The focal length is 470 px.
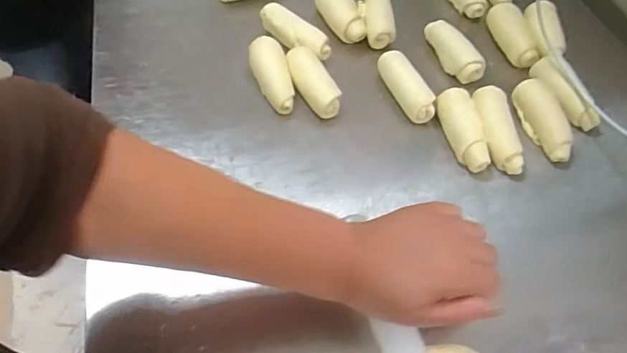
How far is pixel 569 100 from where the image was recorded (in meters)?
0.51

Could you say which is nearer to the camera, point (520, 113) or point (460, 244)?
point (460, 244)

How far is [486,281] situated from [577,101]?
0.927ft

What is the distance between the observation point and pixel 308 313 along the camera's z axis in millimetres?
385

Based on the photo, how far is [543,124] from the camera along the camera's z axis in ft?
1.64

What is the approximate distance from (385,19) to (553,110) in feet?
0.70

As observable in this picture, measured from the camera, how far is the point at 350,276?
1.044 ft

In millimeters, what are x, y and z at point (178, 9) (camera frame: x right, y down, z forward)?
(-172, -212, 603)

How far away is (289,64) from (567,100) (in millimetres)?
303

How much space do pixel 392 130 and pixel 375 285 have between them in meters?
0.24

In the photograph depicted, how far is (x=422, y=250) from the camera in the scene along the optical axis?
320mm

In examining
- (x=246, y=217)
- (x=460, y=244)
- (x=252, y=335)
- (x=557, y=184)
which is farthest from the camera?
(x=557, y=184)

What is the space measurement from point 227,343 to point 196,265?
0.313 feet

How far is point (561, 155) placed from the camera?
482 millimetres

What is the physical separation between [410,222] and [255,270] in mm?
117

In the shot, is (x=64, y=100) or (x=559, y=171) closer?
(x=64, y=100)

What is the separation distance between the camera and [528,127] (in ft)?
1.67

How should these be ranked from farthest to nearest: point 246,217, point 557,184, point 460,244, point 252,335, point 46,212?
point 557,184
point 252,335
point 460,244
point 246,217
point 46,212

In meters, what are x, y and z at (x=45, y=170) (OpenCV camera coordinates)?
(-0.126, -0.003, 0.222)

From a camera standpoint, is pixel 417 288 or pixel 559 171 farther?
pixel 559 171

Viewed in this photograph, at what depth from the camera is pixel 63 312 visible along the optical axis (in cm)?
125.4

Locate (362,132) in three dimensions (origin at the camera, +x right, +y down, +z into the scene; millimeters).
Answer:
(53, -48, 512)

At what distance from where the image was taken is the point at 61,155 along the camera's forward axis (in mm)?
227
